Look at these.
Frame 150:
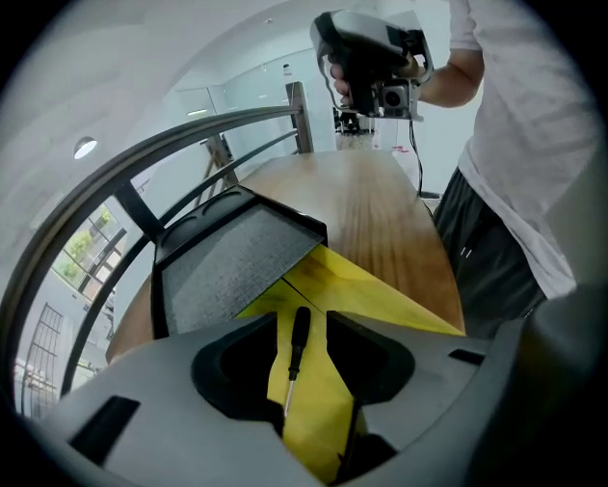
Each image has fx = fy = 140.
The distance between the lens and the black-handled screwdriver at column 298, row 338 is 5 inches.
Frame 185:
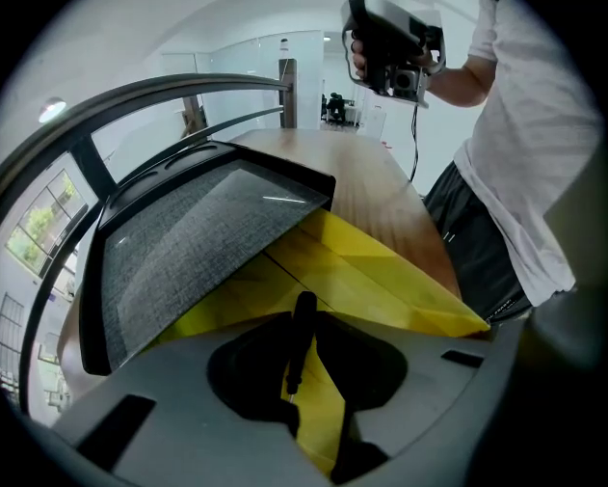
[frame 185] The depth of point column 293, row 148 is 14 inches.
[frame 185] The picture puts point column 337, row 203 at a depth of 8 inches.
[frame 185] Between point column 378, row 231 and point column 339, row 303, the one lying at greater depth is point column 378, row 231.
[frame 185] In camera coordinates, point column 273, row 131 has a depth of 20 inches.
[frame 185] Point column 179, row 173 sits 5 inches from the camera.
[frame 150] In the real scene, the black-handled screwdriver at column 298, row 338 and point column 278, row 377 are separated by 2 inches, point to point.
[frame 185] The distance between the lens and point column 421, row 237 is 7 inches.
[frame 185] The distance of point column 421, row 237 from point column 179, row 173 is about 12 inches.
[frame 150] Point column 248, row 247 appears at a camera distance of 6 inches.
